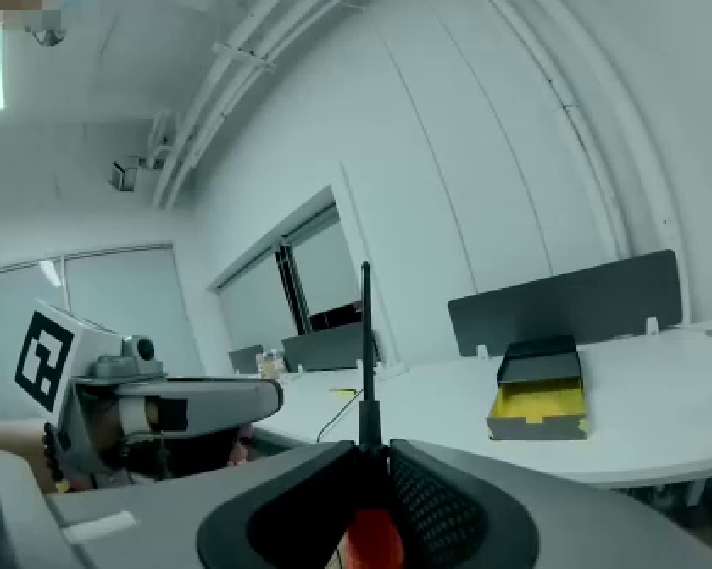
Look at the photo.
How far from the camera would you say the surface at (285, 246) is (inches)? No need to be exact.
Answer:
78 in
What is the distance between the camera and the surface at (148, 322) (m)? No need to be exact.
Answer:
2.25 m
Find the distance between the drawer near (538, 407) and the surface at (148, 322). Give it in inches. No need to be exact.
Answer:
123 in
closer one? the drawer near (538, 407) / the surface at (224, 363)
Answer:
the drawer near (538, 407)
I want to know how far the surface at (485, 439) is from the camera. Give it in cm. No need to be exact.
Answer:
43 cm
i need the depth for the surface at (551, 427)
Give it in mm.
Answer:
347 mm
